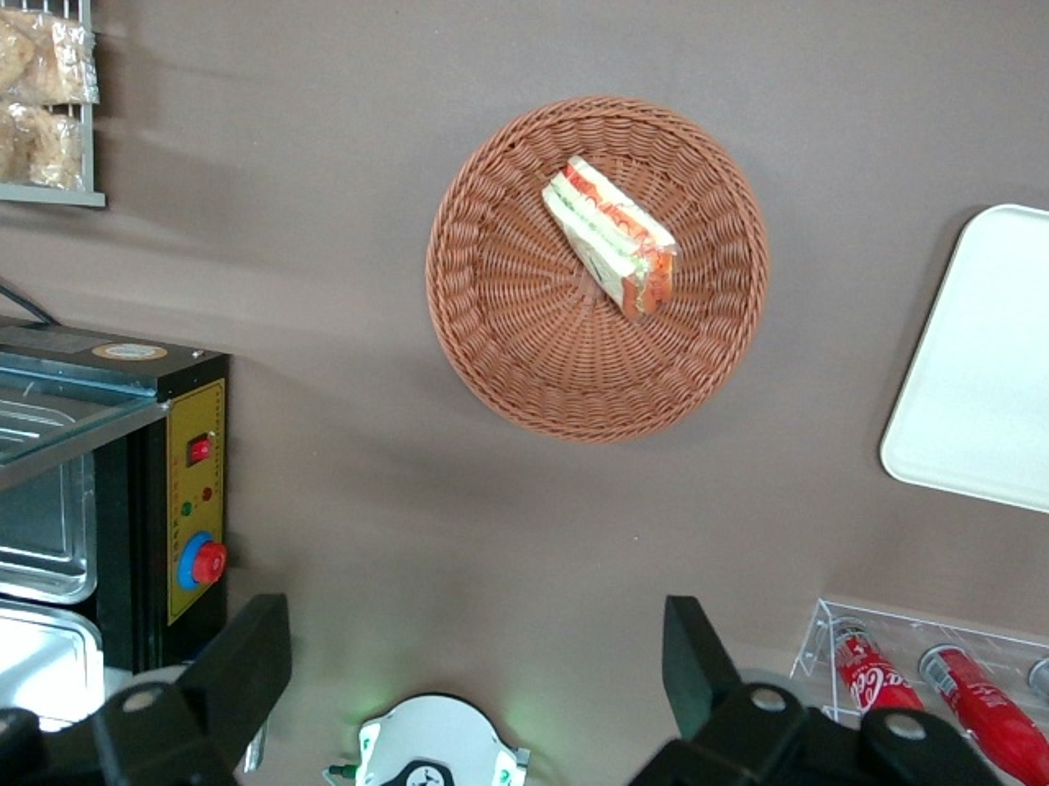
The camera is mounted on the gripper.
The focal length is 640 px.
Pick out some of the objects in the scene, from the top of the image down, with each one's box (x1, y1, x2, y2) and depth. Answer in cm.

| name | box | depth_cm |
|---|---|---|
| packaged bread | [0, 8, 98, 105] | 55.9 |
| round wicker basket | [426, 97, 769, 442] | 60.5 |
| packaged bread | [8, 105, 84, 190] | 57.3 |
| packaged bread | [543, 156, 677, 319] | 47.9 |
| white tray | [882, 205, 1049, 513] | 60.7 |
| black toaster oven | [0, 318, 229, 727] | 53.3 |
| metal tray | [0, 454, 97, 604] | 59.5 |
| clear plastic bin | [790, 599, 1049, 734] | 66.7 |
| metal tray | [0, 601, 105, 730] | 61.1 |
| red soda bottle | [834, 617, 924, 712] | 58.1 |
| red soda bottle | [920, 645, 1049, 786] | 56.4 |

